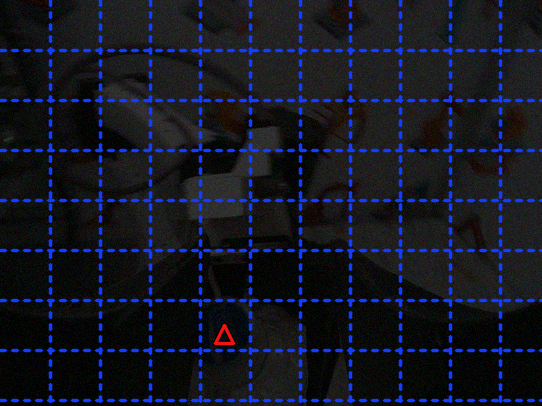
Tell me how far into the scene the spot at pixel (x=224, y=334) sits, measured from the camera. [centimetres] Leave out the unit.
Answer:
12.4
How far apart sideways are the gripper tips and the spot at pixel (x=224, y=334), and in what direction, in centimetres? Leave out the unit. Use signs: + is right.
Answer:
-1.6
